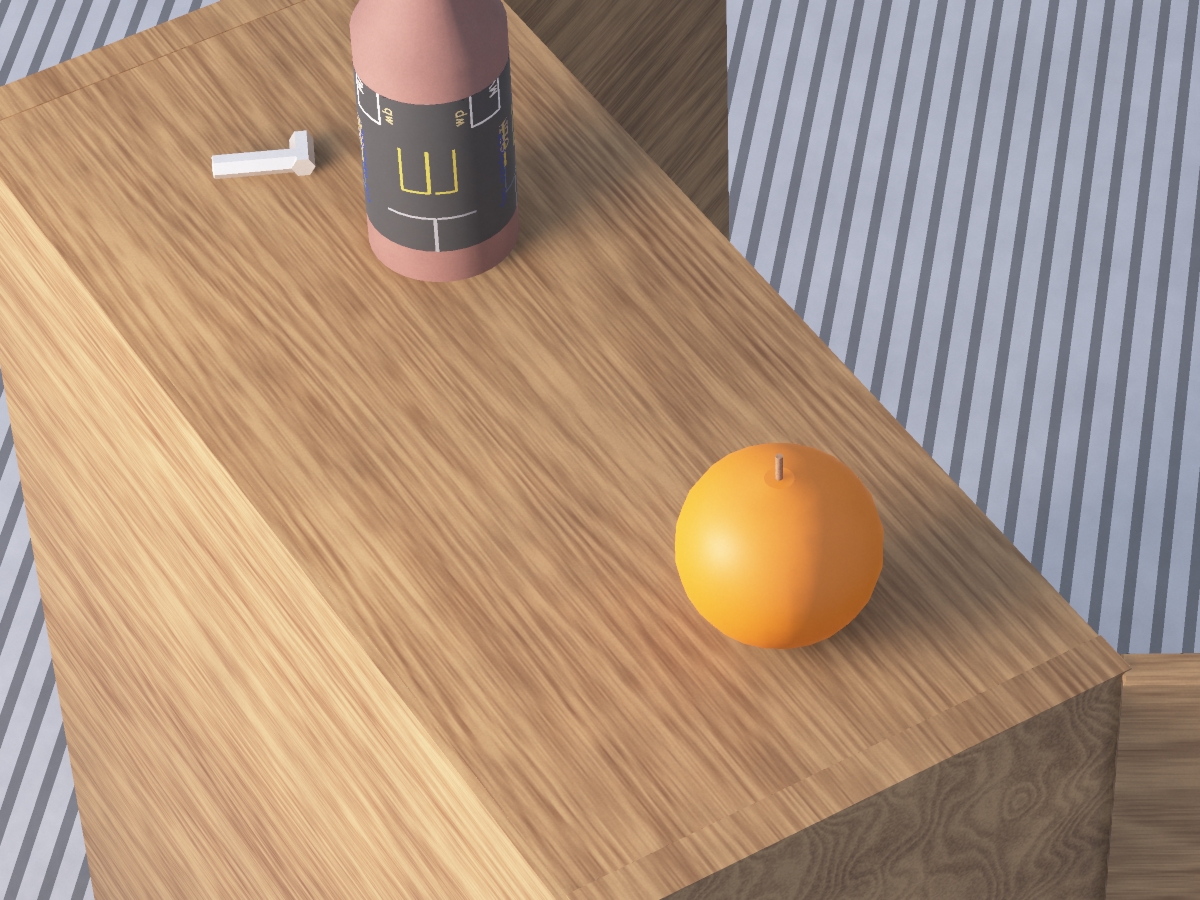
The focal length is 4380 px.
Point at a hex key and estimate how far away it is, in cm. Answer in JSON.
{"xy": [269, 160], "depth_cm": 163.2}
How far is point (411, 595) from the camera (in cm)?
148.3
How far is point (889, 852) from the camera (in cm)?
144.1
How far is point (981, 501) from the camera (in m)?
2.517
